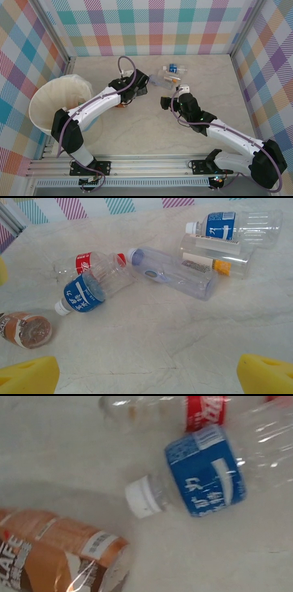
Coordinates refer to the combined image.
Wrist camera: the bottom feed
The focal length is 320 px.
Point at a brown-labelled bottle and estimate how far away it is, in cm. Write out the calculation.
Pixel: (38, 561)
Endpoints: (14, 589), (44, 510)
Size in the image = √((44 - 14)² + (589 - 510)²) = 85 px
Actual size ≈ 5.6 cm
Distance from the camera = focal length · actual size / size in the image = 320 · 5.6 / 85 = 21.1 cm
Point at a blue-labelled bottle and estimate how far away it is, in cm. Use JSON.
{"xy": [208, 483], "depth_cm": 22.7}
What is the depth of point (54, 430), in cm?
28.5
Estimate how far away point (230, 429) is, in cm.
24.8
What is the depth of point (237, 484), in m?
0.23
